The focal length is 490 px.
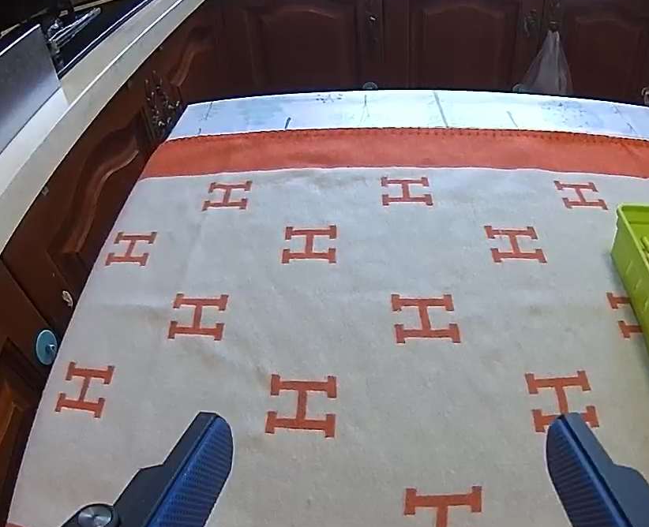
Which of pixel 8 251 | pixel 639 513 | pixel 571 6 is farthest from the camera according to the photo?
pixel 571 6

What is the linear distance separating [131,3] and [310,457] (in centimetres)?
84.0

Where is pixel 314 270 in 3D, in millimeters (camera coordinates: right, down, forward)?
(-8, 5, 393)

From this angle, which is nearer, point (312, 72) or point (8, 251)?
point (8, 251)

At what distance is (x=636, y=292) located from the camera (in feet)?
1.050

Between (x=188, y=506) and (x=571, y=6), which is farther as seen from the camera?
(x=571, y=6)

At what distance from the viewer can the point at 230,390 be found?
32.3cm

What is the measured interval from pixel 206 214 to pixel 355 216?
14.3 centimetres

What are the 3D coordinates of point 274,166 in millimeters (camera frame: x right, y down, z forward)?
(-53, -101, 498)

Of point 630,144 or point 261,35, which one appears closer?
point 630,144

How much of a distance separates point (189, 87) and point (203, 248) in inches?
21.47

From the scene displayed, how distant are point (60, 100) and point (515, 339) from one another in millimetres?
537

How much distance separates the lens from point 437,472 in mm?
267

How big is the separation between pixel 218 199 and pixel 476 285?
0.260 metres

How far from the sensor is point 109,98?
0.544 meters

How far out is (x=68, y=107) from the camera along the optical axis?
1.533 feet

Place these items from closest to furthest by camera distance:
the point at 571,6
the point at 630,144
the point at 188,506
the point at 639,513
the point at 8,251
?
1. the point at 639,513
2. the point at 188,506
3. the point at 8,251
4. the point at 630,144
5. the point at 571,6

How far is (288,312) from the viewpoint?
1.200 feet

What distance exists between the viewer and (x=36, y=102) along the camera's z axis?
18.85 inches

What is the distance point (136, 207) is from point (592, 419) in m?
0.455

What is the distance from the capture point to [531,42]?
965 millimetres

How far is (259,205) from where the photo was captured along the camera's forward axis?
456 mm

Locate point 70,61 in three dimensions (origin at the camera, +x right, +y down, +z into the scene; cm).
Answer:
(-36.2, -28.0, 57.0)
